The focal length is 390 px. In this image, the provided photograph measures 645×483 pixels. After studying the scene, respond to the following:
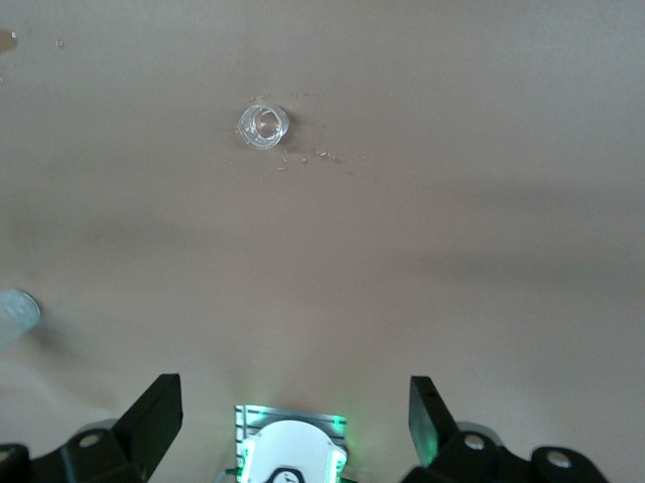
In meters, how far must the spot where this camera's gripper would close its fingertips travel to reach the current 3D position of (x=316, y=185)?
0.39

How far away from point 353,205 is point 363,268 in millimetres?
96

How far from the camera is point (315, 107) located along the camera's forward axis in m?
0.48

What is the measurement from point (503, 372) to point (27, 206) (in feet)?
2.53

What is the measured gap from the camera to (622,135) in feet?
1.54

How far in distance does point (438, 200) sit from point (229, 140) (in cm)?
28.7

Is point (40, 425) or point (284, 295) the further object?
point (40, 425)

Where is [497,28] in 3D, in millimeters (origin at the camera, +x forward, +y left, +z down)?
(436, -194, -243)

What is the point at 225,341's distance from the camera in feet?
2.09

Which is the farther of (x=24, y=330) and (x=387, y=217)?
(x=24, y=330)

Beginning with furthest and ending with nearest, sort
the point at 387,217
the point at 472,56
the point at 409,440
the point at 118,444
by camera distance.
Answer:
the point at 409,440 > the point at 387,217 > the point at 472,56 > the point at 118,444

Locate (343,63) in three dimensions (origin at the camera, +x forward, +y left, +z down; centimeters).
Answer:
(46.2, -2.1, -21.4)

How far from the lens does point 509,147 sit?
0.49m

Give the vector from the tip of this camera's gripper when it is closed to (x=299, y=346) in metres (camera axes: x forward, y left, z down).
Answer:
(0.468, 0.030, 0.108)

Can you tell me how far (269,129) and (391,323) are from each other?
1.105 feet

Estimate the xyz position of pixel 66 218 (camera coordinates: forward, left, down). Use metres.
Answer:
(0.570, 0.382, -0.036)

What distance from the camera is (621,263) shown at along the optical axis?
1.756 feet

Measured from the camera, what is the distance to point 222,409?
0.70 m

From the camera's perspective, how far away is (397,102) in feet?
1.56

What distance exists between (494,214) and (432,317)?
0.18 metres

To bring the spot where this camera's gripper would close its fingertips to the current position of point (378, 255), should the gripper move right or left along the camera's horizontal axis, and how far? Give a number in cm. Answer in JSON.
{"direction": "right", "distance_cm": 8.7}

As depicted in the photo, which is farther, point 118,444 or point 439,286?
point 439,286

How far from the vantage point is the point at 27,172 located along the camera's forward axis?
1.792 ft

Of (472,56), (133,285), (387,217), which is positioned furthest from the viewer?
(133,285)

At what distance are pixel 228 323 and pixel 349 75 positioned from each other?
40.8cm

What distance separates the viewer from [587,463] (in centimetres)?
9.6

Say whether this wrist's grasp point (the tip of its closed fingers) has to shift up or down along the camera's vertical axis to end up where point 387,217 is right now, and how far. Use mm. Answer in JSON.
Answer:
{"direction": "up", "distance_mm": 95}
